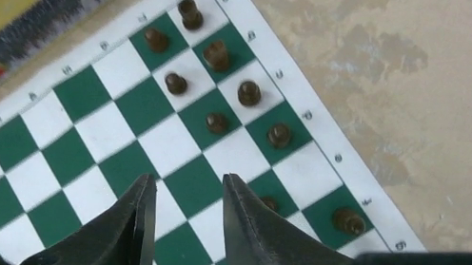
tool tip to the dark pawn at column 186, row 7: 18.4 cm
the board at column 91, row 127 ahead of fingertips along the gripper's pointing direction: 13.1 cm
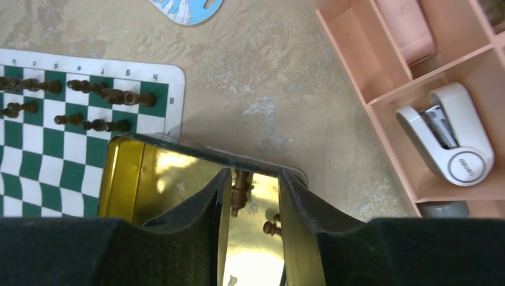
tool tip to the board at column 51, row 153: 32.9 cm
the dark pawn at column 119, row 126 ahead of fingertips along the gripper's pointing direction: 11.6 cm
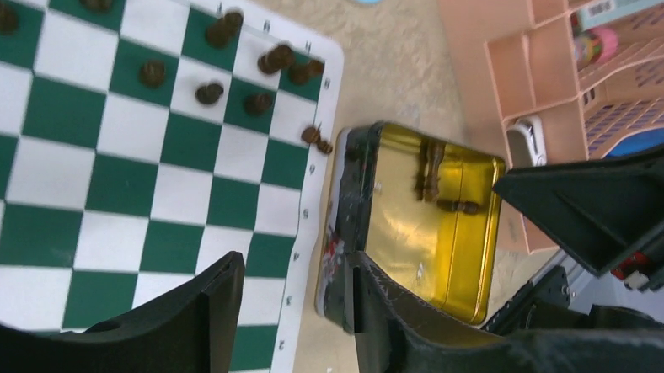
tool tip to the gold tin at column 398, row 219: 22.5 cm
the board at column 122, row 181 ahead of fingertips along the gripper's pointing direction: 8.1 cm
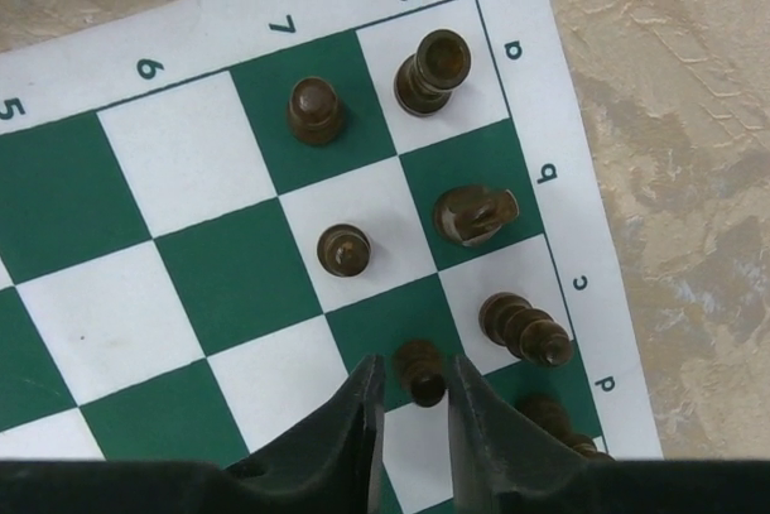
tool tip to the board at column 123, row 323: 8.5 cm
